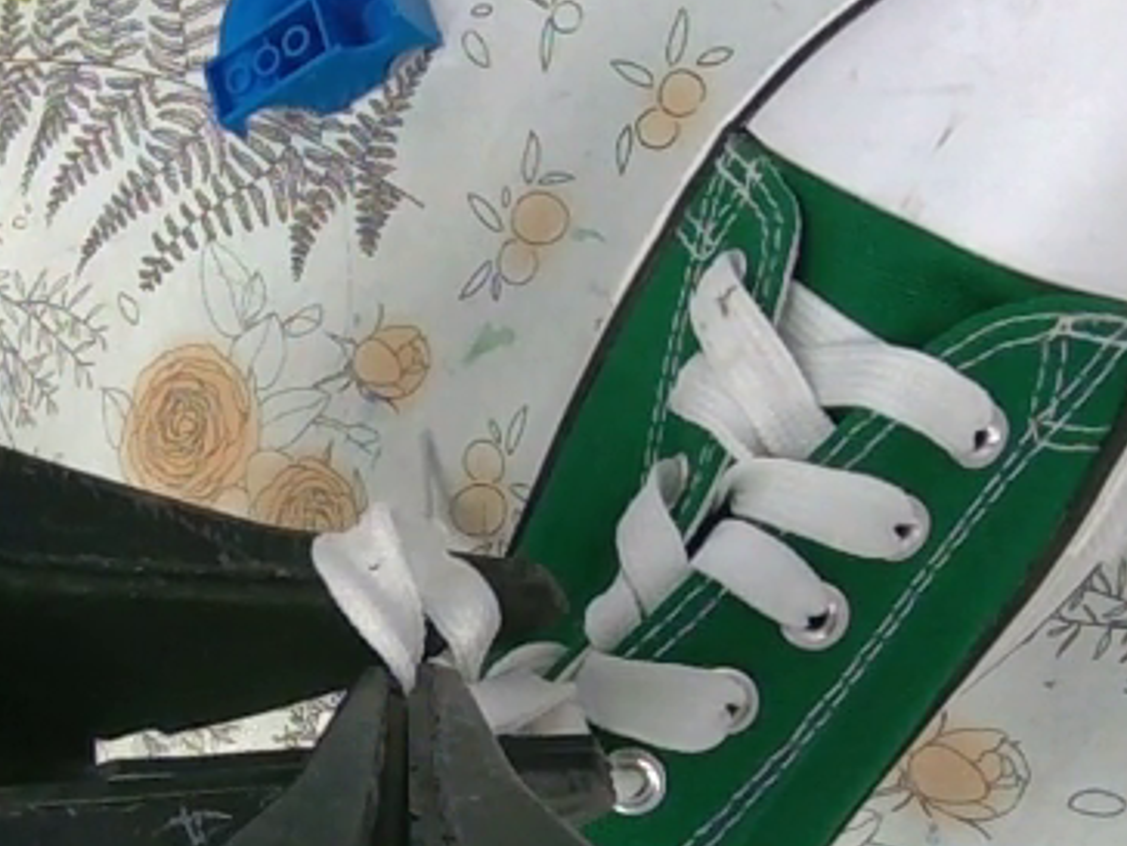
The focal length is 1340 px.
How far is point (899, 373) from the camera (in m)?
0.187
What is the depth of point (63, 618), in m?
0.156
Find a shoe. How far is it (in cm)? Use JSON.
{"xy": [911, 367], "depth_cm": 18.6}
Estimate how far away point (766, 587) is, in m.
0.190
